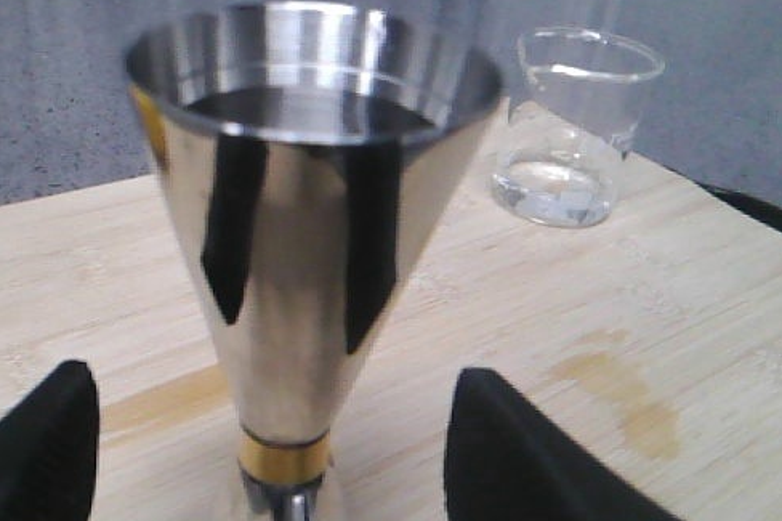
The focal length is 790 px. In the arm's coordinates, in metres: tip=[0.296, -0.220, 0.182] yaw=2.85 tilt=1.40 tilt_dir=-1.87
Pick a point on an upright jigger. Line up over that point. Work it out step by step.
Upright jigger: at (303, 276)
Where the gripper would land: (273, 445)
Gap right in the image ≈ -0.001 m
Gap up in the image ≈ -0.015 m (measured parallel to the ground, though from here the point appears above the landing spot)
Image right, in the arm's axes = (cos(yaw), sin(yaw)) = (cos(2.85), sin(2.85)) = (-0.958, 0.287)
Image up, in the arm's axes = (-sin(yaw), cos(yaw)) = (-0.287, -0.958)
Move = gap right × image right + gap up × image up = -0.001 × (-0.958, 0.287) + (-0.015) × (-0.287, -0.958) = (0.005, 0.014) m
Target = tip + move = (0.296, -0.220) + (0.005, 0.014) = (0.301, -0.206) m
Length of the move = √(0.005² + 0.014²) = 0.015 m
Lined up before moving (within 0.02 m)? 0.015 < 0.02, so yes
